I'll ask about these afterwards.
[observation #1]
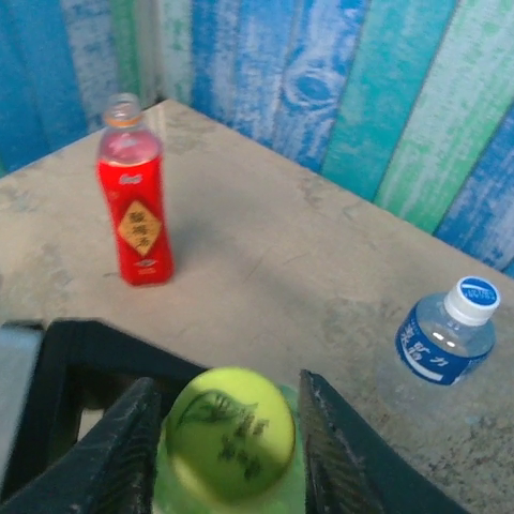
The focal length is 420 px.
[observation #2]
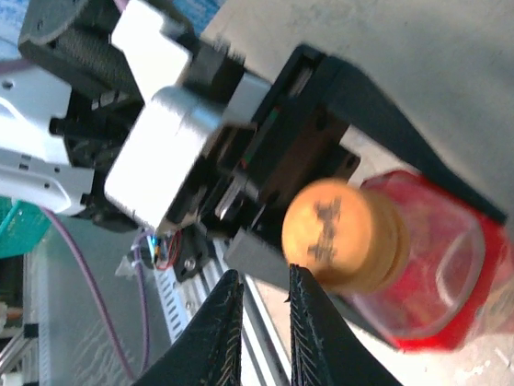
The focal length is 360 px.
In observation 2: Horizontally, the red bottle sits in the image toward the right.
